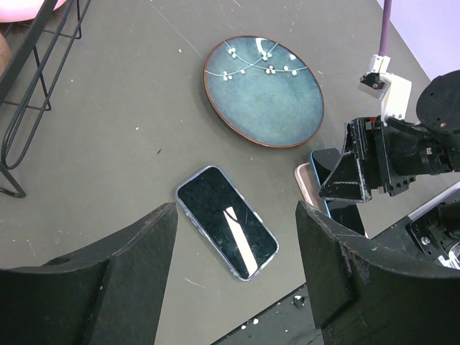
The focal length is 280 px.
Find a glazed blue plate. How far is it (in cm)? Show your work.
Location: (262, 90)
Endpoints: (218, 45), (310, 137)
Span in pixels = sqrt((310 - 218)^2 + (137 - 45)^2) = 130 px
Physical span ≈ 20.8 cm
Distance = focal length * physical span / span in pixels = 280 * 20.8 / 130 = 44.8 cm
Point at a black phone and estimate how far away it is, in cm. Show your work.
Location: (211, 201)
Endpoints: (191, 177), (263, 266)
Span in pixels = sqrt((263 - 191)^2 + (266 - 177)^2) = 114 px
Physical span ≈ 14.9 cm
Distance = focal length * physical span / span in pixels = 280 * 14.9 / 114 = 36.6 cm
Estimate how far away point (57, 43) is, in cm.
38.1
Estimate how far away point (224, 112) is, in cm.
41.3
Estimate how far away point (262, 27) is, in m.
0.53
